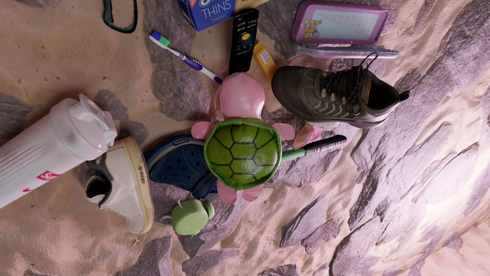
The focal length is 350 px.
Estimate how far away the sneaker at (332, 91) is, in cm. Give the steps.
Edge pixels: (287, 110), (409, 91)
Physical size parallel to the image plane ~ 21.6 cm
Size in the image = sqrt((409 - 287)**2 + (110 - 91)**2) = 123 px
Distance from the camera = focal length * physical size / size in the image = 350 * 21.6 / 123 = 61.5 cm
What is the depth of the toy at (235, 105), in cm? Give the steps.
Edge pixels: (245, 72), (226, 204)
Physical size parallel to the image plane ~ 23.5 cm
Size in the image = sqrt((245 - 226)**2 + (204 - 72)**2) = 133 px
Distance from the camera = focal length * physical size / size in the image = 350 * 23.5 / 133 = 61.8 cm
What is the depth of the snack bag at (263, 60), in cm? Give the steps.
Edge pixels: (255, 45), (273, 74)
Physical size parallel to the image plane ~ 6.3 cm
Size in the image = sqrt((273 - 255)**2 + (74 - 45)**2) = 34 px
Distance from the camera = focal length * physical size / size in the image = 350 * 6.3 / 34 = 64.9 cm
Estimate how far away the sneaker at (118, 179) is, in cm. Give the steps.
Edge pixels: (124, 138), (138, 234)
Physical size parallel to the image plane ~ 17.5 cm
Size in the image = sqrt((138 - 124)**2 + (234 - 138)**2) = 97 px
Distance from the camera = focal length * physical size / size in the image = 350 * 17.5 / 97 = 63.1 cm
